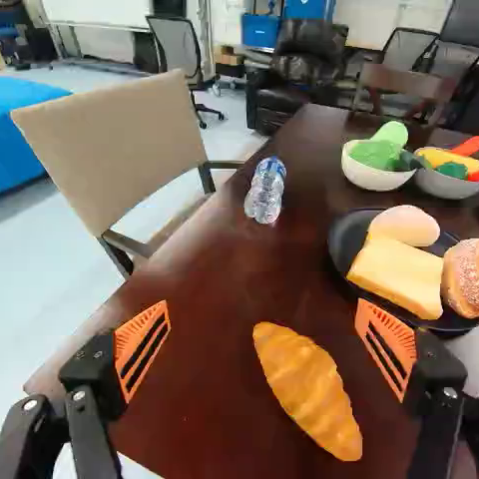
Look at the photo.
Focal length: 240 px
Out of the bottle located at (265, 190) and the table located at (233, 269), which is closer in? Pretty sure it's the table.
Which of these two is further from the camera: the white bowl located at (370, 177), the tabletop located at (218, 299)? The white bowl, by depth.
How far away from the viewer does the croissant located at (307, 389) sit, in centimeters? Maybe 21.0 centimeters.
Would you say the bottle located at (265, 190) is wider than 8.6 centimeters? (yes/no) No.
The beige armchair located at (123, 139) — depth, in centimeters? 57.2 centimeters from the camera.
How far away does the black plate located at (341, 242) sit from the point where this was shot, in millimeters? 399 millimeters or so.
